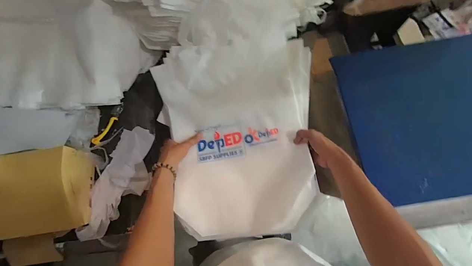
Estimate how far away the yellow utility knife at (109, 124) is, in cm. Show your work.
Edges: (122, 102), (93, 145)
True span across the view ≈ 16.2 cm
Apparent span = √((122 - 93)² + (145 - 102)²) = 52 px
Focal length ≈ 210 px
Distance = focal length · true span / apparent span = 210 · 16.2 / 52 = 65.4 cm
